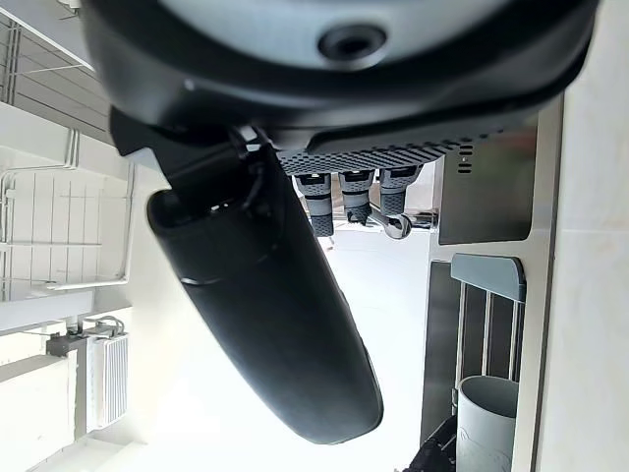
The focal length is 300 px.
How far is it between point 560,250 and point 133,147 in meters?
0.23

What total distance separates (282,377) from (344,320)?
0.064ft

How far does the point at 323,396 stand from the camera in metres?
0.07

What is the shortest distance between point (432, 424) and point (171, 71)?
60.5 centimetres

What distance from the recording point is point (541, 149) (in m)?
0.20

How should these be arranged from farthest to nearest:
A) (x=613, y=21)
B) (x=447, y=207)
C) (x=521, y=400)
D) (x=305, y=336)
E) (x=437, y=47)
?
(x=447, y=207) > (x=521, y=400) > (x=613, y=21) > (x=305, y=336) > (x=437, y=47)

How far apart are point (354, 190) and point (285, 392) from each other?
0.12 metres

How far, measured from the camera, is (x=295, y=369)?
0.07 m

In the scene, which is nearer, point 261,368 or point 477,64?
point 477,64

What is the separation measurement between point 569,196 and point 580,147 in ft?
0.09

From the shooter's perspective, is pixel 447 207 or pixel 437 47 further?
pixel 447 207

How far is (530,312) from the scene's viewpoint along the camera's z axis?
207mm

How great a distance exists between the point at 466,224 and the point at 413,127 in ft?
1.45

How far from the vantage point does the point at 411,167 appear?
0.445 ft

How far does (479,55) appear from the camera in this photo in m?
0.04

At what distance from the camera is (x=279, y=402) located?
73 mm

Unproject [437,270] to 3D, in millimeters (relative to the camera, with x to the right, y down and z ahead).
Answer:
(210, 43, 500)

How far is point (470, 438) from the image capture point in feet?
0.96

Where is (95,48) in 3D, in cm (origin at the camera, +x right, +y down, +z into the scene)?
(-3.1, -2.8, 4.2)

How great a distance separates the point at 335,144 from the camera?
6.1 centimetres

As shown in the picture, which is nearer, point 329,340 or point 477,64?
point 477,64

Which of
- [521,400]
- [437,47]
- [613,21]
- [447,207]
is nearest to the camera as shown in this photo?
[437,47]

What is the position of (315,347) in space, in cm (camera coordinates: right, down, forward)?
(0.0, 2.3, 6.6)
